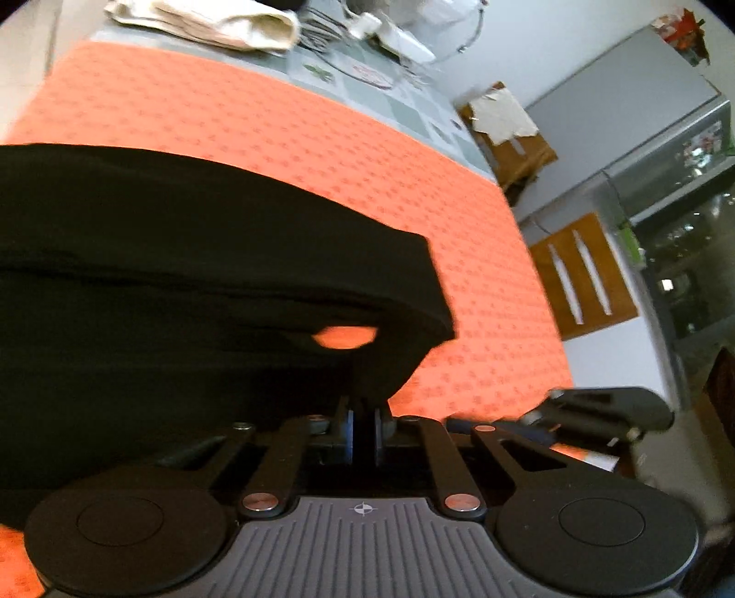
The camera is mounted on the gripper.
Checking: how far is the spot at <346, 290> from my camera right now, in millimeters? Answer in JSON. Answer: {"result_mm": 256}
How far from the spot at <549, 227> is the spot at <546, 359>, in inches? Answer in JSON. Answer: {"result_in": 38.9}
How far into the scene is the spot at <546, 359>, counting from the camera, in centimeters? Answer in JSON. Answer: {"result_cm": 49.3}
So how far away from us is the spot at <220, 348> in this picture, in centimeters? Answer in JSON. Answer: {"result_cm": 19.8}
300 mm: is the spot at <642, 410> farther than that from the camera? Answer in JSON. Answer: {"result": false}
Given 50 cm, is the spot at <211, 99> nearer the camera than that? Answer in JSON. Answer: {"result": true}
